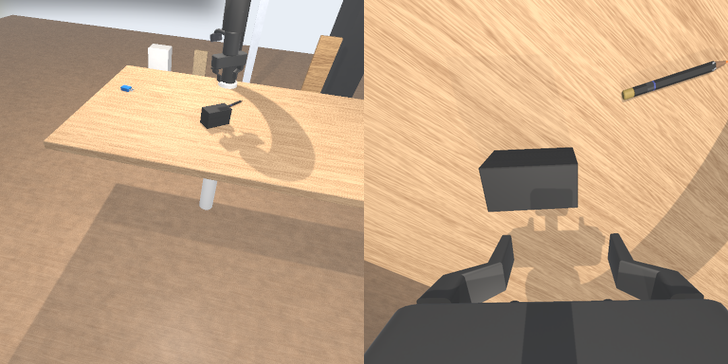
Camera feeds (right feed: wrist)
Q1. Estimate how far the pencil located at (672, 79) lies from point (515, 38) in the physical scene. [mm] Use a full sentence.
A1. In the real scene, point (515, 38) and the pencil located at (672, 79) are separated by 171 millimetres, point to point.

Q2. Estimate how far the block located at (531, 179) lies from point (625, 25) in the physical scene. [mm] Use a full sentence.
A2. In the real scene, point (625, 25) and the block located at (531, 179) are separated by 183 millimetres, point to point.

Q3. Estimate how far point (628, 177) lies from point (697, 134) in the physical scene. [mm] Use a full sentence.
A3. In the real scene, point (697, 134) and point (628, 177) are separated by 101 millimetres, point to point.

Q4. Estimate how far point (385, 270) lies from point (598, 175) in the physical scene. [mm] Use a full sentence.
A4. In the real scene, point (598, 175) and point (385, 270) are separated by 1838 millimetres, point to point.

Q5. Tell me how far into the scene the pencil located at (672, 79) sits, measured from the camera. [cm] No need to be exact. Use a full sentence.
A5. The distance from the camera to the pencil located at (672, 79) is 21 centimetres.

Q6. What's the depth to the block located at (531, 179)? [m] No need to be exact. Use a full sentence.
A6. The estimated depth of the block located at (531, 179) from the camera is 0.21 metres.

